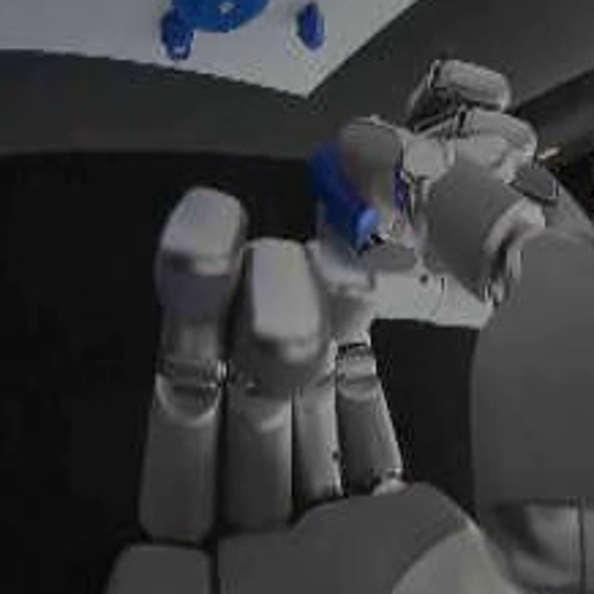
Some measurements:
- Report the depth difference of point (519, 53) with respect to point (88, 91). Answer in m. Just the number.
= 0.114
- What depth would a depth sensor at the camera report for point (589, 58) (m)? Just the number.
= 0.396
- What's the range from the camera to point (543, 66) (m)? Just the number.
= 0.408
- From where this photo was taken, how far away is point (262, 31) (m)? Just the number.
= 0.250
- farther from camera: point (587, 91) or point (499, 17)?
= point (587, 91)
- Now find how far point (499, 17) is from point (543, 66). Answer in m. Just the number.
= 0.196
